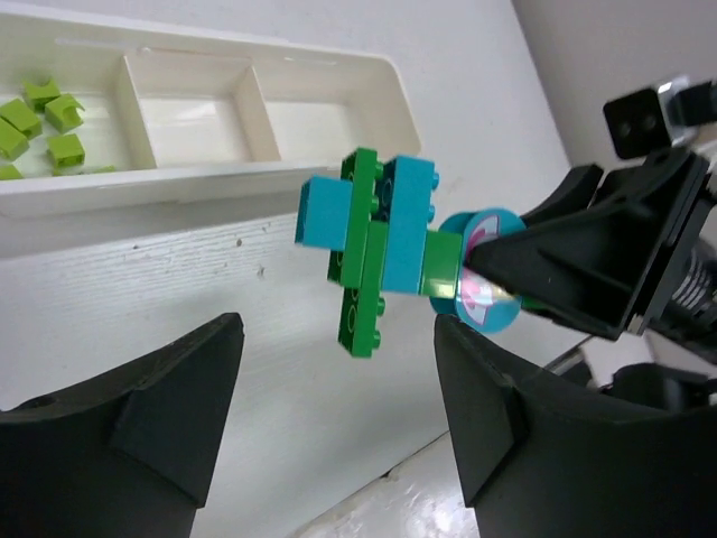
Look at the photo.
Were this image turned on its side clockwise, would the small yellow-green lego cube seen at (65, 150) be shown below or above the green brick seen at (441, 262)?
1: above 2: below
1
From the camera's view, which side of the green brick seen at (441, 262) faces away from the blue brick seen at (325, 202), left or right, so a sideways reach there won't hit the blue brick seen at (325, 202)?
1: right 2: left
1
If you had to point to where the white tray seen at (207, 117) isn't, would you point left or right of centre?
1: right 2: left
1
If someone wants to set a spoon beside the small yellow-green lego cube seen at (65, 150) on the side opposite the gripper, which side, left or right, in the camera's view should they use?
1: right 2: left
2
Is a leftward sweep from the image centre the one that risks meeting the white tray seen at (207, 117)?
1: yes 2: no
1
